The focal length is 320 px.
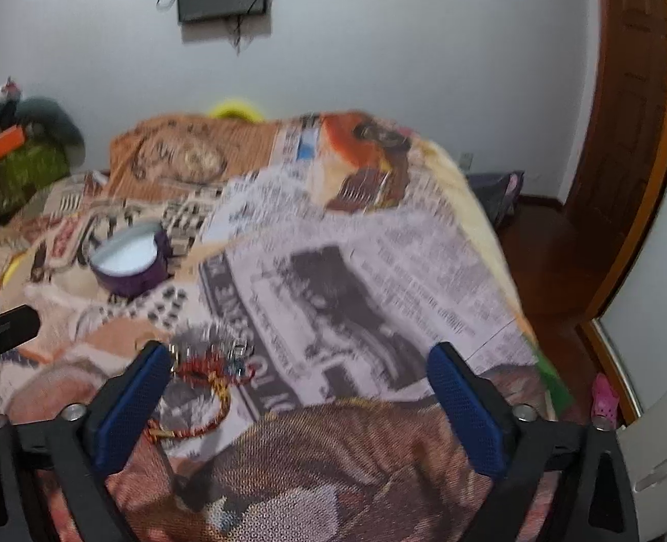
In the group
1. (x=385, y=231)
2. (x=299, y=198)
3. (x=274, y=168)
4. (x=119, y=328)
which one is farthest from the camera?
(x=274, y=168)

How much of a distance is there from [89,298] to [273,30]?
1359 millimetres

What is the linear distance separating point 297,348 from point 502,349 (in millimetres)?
168

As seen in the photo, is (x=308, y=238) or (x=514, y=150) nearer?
(x=308, y=238)

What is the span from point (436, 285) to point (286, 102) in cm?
133.3

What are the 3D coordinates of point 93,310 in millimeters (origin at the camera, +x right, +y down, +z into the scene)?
(-248, 45, 259)

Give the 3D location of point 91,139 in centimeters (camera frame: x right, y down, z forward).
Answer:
(-130.6, -71.9, 124.6)

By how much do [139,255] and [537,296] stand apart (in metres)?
1.443

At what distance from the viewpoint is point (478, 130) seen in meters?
1.473

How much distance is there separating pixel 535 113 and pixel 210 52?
1.759m

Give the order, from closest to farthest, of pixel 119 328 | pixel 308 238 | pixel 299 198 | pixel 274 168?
pixel 119 328 < pixel 308 238 < pixel 299 198 < pixel 274 168

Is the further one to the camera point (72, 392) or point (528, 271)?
point (528, 271)

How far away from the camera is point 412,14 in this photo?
41.97 inches

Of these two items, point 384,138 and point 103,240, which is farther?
point 384,138

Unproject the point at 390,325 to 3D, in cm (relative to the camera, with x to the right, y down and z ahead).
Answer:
(4.7, 4.4, 25.2)

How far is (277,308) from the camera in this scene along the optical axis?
0.245 m

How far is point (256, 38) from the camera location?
1097 mm

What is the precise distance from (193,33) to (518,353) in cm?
158.9

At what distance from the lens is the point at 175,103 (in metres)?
1.239

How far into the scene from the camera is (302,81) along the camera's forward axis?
1263mm

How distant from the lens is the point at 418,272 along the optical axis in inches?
12.59

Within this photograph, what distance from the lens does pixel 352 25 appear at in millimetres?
1100

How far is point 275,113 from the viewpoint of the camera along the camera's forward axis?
1355 mm
